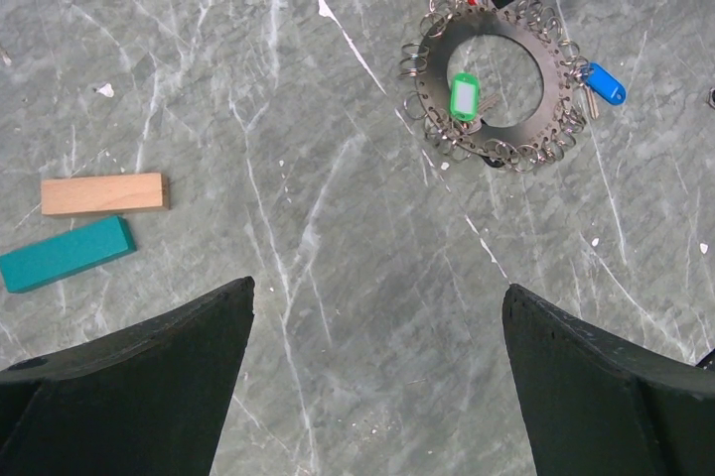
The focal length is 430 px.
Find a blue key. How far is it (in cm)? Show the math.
Location: (601, 81)
Endpoints: (590, 72), (624, 100)
Span in pixels = √((624 − 590)² + (100 − 72)²) = 44 px
True span ≈ 4.1 cm
Distance = focal length × true span / span in pixels = 430 × 4.1 / 44 = 40.1 cm
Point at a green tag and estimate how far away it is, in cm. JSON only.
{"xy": [467, 86], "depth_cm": 35.3}
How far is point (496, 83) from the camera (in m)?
0.366
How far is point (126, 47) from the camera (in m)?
0.319
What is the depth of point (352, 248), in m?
0.324
